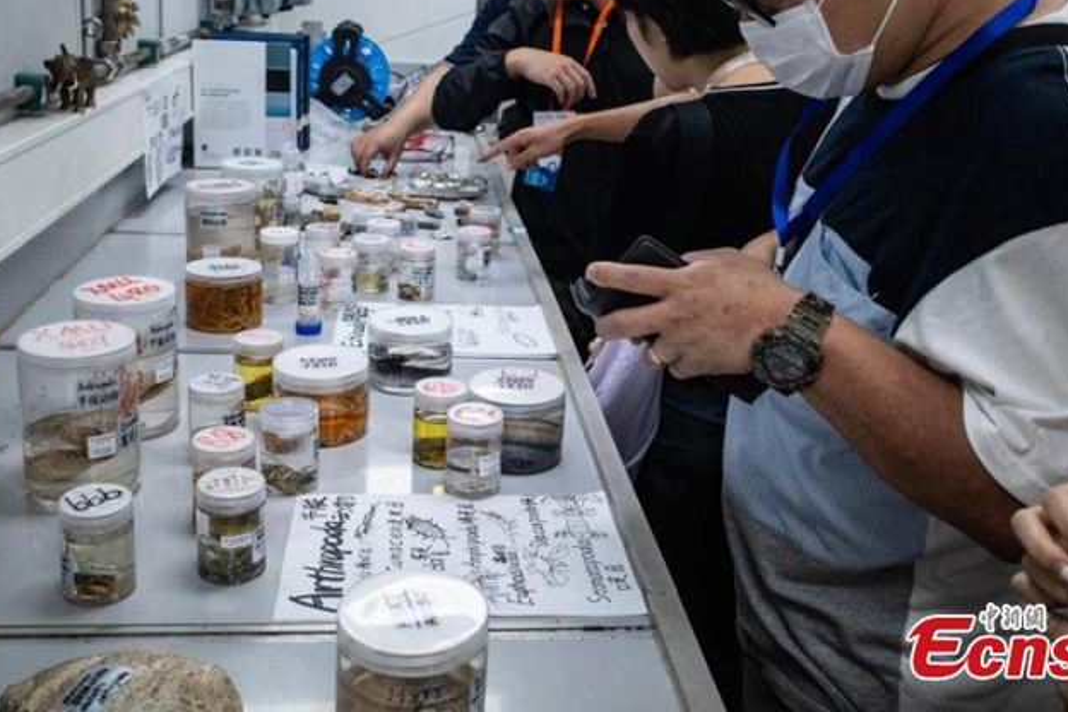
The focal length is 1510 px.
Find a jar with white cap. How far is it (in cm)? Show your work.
Pixel: (77, 408)
Edge pixels: (52, 510), (81, 322)
Size in the image = √((81 − 52)² + (510 − 322)²) = 190 px
Physical size ≈ 14.5 cm
Depth = focal length × physical size / size in the image = 1510 × 14.5 / 190 = 115.2 cm
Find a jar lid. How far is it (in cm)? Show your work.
Pixel: (413, 623)
Edge pixels: (339, 625), (488, 620)
Size in the image = √((488 − 339)² + (625 − 620)²) = 149 px
Physical size ≈ 8.9 cm
Depth = focal length × physical size / size in the image = 1510 × 8.9 / 149 = 90.2 cm
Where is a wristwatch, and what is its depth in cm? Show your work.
Pixel: (793, 348)
Edge pixels: (769, 387), (822, 300)
Size in the image = √((822 − 769)² + (387 − 300)²) = 102 px
Physical size ≈ 7.0 cm
Depth = focal length × physical size / size in the image = 1510 × 7.0 / 102 = 103.6 cm
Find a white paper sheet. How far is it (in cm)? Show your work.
Pixel: (468, 548)
Edge pixels: (286, 545), (625, 558)
Size in the image = √((625 − 286)² + (558 − 545)²) = 339 px
Physical size ≈ 25.4 cm
Depth = focal length × physical size / size in the image = 1510 × 25.4 / 339 = 113.1 cm
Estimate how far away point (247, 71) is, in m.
2.282
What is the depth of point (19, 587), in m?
1.066
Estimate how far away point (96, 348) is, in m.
1.142
